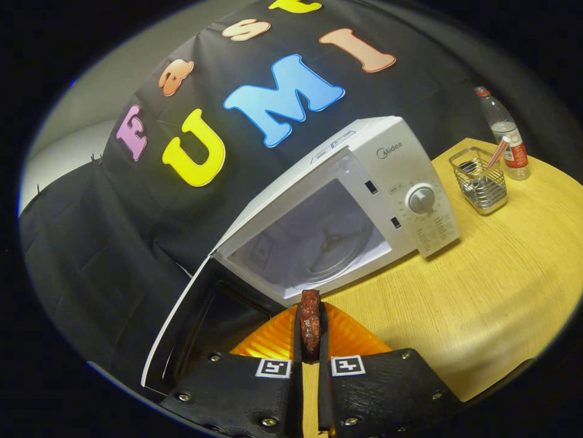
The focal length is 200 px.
Operator: dist the spot at (232, 113) to the spot at (367, 87)?
(A) 108.3 cm
(B) 71.9 cm
(C) 47.7 cm
(D) 163.1 cm
Robot: C
Operator: Depth check: is the spot at (367, 87) in front of the spot at (374, 258) from the camera's point of view?
(A) No
(B) Yes
Robot: A
Operator: What's the distance from my viewpoint to the spot at (268, 174)?
(A) 135.0 cm
(B) 36.4 cm
(C) 70.1 cm
Robot: C
